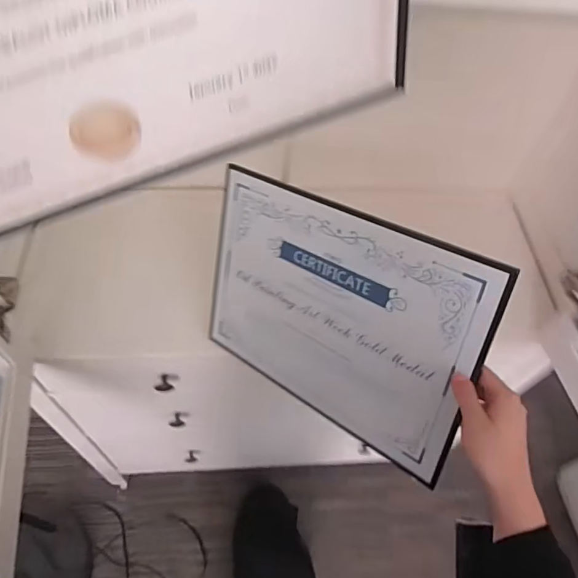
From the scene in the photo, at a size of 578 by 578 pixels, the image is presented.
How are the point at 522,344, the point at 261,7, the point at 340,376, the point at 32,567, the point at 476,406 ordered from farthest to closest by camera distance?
1. the point at 32,567
2. the point at 522,344
3. the point at 340,376
4. the point at 476,406
5. the point at 261,7

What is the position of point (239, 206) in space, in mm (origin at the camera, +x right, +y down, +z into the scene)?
(-60, -100, 594)

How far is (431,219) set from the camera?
819 millimetres

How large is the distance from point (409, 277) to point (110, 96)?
1.087 ft

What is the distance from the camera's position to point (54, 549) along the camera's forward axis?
4.029 feet

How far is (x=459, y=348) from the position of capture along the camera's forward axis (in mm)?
450

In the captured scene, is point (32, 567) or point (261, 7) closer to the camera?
point (261, 7)

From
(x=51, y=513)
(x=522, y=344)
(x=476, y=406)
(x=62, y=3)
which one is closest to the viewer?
(x=62, y=3)

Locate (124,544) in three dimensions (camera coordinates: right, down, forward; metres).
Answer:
(-0.420, 0.652, 1.246)

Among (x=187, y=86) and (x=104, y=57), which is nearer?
(x=104, y=57)

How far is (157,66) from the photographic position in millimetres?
205

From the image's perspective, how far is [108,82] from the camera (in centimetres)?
20.4

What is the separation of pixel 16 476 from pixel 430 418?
0.48m

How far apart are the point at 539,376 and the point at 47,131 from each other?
2.658 ft

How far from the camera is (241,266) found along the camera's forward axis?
0.62 m

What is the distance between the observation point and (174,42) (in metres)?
0.20

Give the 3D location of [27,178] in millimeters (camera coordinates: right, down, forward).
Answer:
(-120, -51, 225)

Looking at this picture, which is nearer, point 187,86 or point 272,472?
point 187,86

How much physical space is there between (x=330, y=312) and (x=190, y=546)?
1008 millimetres

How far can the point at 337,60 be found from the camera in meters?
0.23

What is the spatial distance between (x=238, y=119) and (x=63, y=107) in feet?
0.25

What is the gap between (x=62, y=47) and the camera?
187mm

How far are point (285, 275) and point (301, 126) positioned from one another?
321 millimetres
